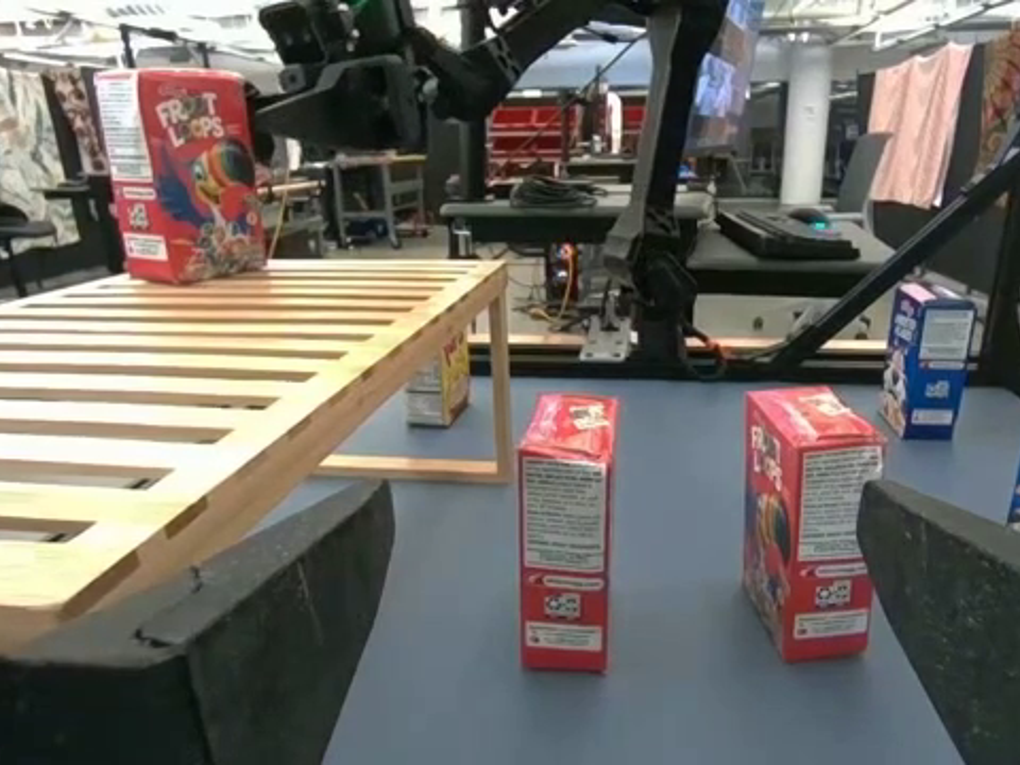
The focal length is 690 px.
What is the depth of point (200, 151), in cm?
41.1
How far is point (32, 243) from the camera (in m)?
4.370
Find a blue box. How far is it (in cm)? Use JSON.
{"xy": [931, 311], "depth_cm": 55.8}
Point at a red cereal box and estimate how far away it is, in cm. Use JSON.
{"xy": [175, 117], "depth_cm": 39.2}
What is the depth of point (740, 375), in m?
0.752
